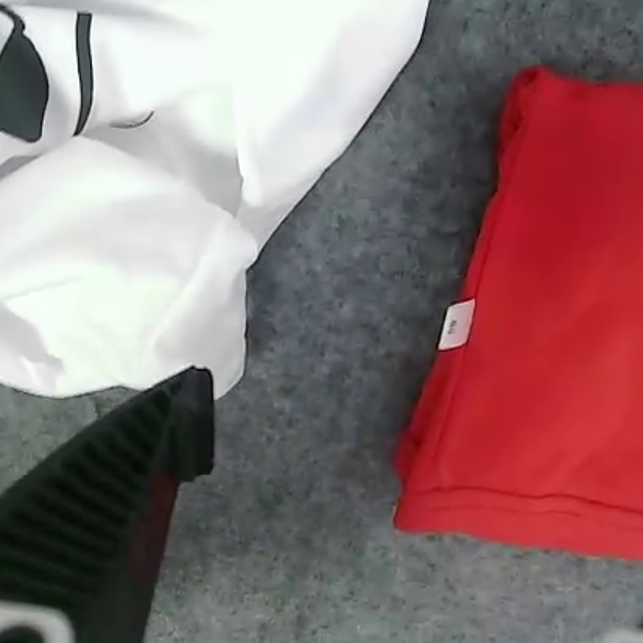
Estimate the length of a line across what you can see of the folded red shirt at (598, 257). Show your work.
True span: about 16.8 cm
Opposite edges: (560, 550), (621, 84)
Apparent span = sqrt((621 - 560)^2 + (550 - 84)^2) = 470 px
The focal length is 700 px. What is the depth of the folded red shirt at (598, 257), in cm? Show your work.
Distance = focal length * true span / apparent span = 700 * 16.8 / 470 = 25.0 cm
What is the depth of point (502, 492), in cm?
25.6
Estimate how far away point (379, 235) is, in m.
0.251
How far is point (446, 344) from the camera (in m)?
0.229
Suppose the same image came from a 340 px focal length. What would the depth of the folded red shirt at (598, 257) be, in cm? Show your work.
Distance = focal length * true span / apparent span = 340 * 16.8 / 470 = 12.2 cm
